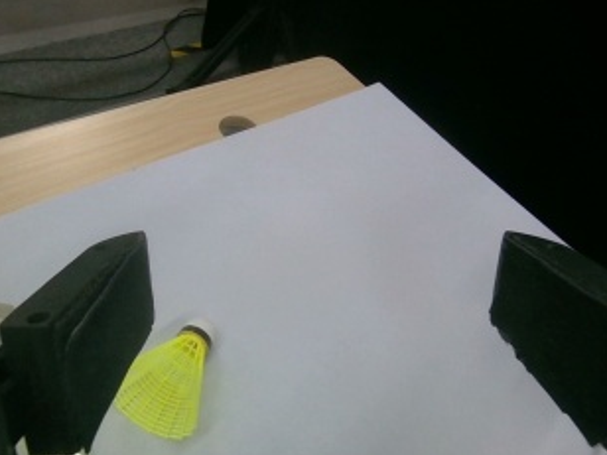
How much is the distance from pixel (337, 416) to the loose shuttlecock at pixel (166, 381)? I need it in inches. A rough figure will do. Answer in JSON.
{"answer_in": 5}
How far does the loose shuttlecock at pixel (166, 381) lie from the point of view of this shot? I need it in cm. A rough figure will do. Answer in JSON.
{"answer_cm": 29}
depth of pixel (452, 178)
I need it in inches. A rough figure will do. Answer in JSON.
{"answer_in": 22}
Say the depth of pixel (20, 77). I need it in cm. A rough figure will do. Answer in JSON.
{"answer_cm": 129}
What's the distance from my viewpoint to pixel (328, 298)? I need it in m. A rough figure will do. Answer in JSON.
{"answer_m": 0.39}
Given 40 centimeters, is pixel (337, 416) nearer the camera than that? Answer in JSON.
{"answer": true}
